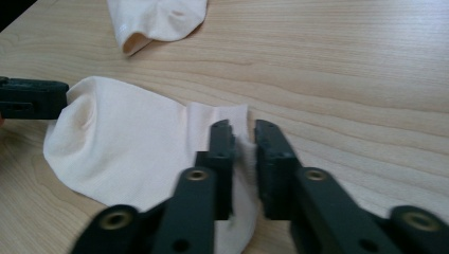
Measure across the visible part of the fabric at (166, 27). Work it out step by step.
Physical size ≈ 7.8 cm
Edge pixels: (114, 27), (195, 27)
Size in the image = 195 − 114 = 81 px
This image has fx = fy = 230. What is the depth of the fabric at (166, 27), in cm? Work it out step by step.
Distance = focal length × physical size / size in the image = 230 × 7.8 / 81 = 22.1 cm
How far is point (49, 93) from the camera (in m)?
0.17
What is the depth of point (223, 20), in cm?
20.5
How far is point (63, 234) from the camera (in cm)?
14.3
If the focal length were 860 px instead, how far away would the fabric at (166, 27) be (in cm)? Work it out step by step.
Distance = focal length × physical size / size in the image = 860 × 7.8 / 81 = 82.8 cm
